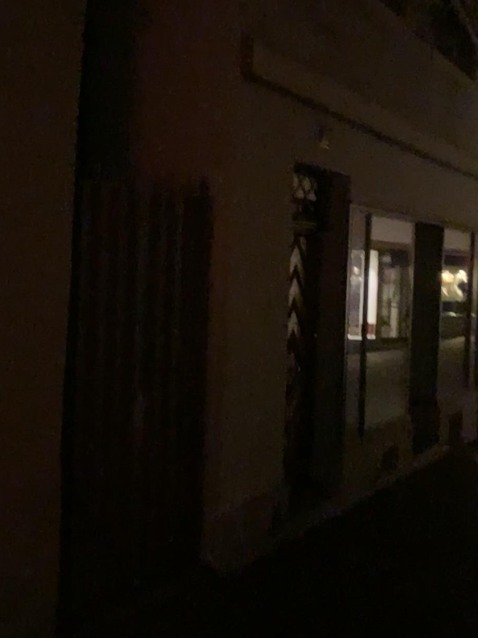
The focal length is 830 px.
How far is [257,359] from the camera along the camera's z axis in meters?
4.95

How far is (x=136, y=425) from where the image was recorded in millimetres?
4182

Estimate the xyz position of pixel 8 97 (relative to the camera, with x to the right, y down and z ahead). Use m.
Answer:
(-0.89, -0.85, 3.15)

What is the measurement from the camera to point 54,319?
3.50 m

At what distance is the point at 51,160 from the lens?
3391 millimetres

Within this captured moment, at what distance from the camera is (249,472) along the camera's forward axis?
4.98 metres

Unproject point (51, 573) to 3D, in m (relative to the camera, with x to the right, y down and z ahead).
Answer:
(-0.80, 1.08, 3.59)

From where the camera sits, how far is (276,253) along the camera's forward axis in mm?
4971

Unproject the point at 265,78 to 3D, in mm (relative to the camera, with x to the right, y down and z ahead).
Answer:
(149, -1362, 4665)

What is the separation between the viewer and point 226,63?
4.59 meters

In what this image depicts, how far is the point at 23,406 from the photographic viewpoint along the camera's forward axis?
339 cm

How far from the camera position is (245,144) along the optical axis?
4.67 metres
